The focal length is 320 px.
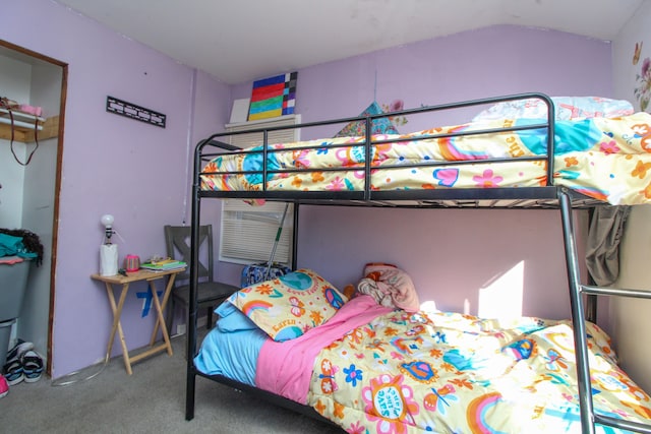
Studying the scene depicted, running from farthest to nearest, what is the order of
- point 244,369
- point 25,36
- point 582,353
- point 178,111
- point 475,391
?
point 178,111, point 25,36, point 244,369, point 475,391, point 582,353

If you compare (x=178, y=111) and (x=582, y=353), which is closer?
(x=582, y=353)

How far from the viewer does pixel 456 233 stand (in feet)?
7.82

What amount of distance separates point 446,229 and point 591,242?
0.85 metres

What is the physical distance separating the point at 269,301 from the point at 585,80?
2.42 metres

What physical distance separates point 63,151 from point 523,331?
3.22 metres

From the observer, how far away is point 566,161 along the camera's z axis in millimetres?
1039

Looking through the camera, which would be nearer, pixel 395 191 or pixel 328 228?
pixel 395 191

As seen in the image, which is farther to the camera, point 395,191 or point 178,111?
point 178,111

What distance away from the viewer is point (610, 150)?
3.31 ft

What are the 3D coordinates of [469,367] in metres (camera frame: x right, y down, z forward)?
(0.70, 0.73, 1.55)

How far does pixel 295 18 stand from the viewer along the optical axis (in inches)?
89.5

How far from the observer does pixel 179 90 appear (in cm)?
299

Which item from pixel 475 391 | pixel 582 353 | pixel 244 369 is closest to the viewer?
pixel 582 353

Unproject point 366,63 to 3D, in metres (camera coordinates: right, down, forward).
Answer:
(0.35, -1.32, 2.74)

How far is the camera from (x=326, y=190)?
1.48m

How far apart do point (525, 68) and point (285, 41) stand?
1.79 m

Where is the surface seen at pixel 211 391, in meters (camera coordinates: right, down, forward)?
(-0.76, 1.16, 2.12)

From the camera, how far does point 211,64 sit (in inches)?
119

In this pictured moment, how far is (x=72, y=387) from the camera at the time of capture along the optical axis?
6.97 ft

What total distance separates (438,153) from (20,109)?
9.14 ft

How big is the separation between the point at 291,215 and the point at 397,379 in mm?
1929

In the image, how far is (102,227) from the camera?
2.45 meters
